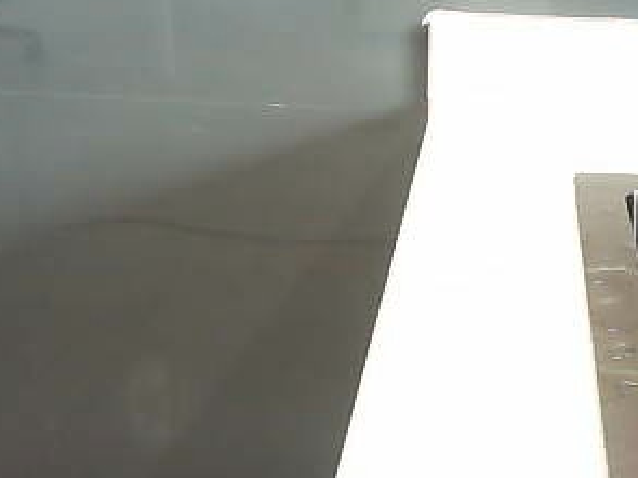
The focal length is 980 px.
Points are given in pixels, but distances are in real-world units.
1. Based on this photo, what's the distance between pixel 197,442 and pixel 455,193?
roughly 37 cm
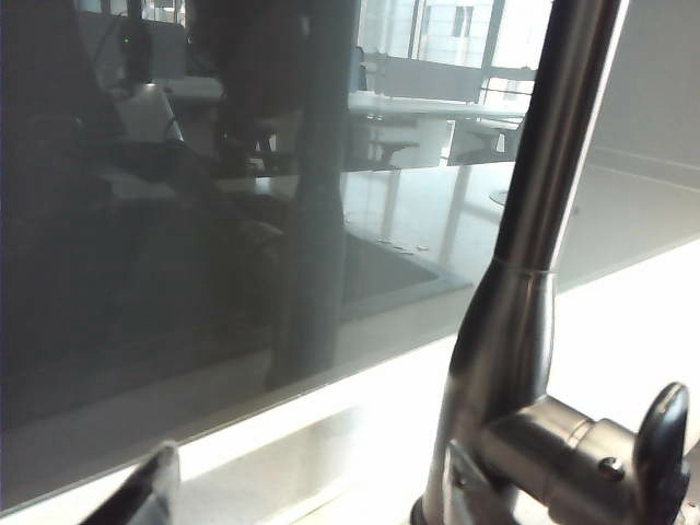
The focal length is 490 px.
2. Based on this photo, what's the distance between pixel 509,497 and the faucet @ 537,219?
roughly 11 cm
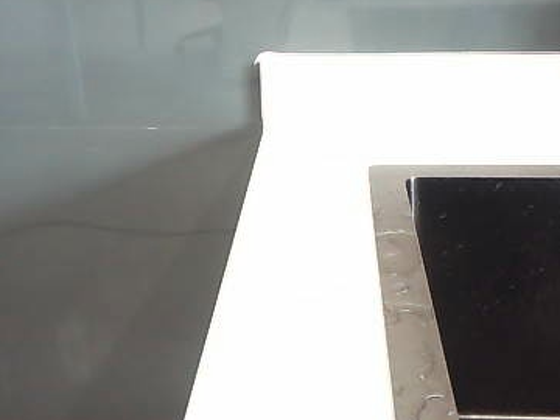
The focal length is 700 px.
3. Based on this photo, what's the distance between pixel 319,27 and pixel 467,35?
roughly 12 cm
